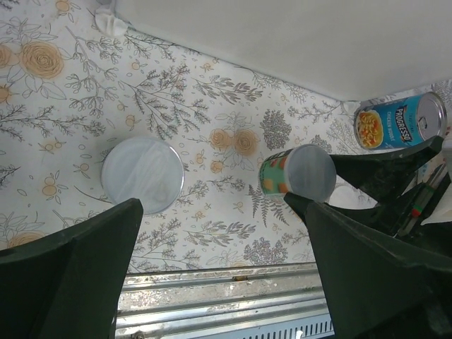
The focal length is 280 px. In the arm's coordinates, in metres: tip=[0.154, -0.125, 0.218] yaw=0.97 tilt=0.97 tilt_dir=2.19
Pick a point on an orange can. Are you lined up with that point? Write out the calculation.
Orange can: pixel (274, 174)
Spot straight below the gripper: (162, 193)
Error right in the picture: about 0.124 m
Error up in the picture: about 0.019 m
Picture right, in the arm's axes = (cos(yaw), sin(yaw)) = (cos(0.97), sin(0.97)) = (0.565, 0.825)
Picture up, in the arm's axes = (-sin(yaw), cos(yaw)) = (-0.825, 0.565)
Move = error right * picture right + error up * picture up = 0.124 * (0.565, 0.825) + 0.019 * (-0.825, 0.565) = (0.054, 0.113) m
Target = tip + move = (0.154, -0.125) + (0.054, 0.113) = (0.208, -0.012) m
Length of the move = sqrt(0.054^2 + 0.113^2) = 0.125 m
Lined up (within 0.02 m)? 0.125 >= 0.02, so no
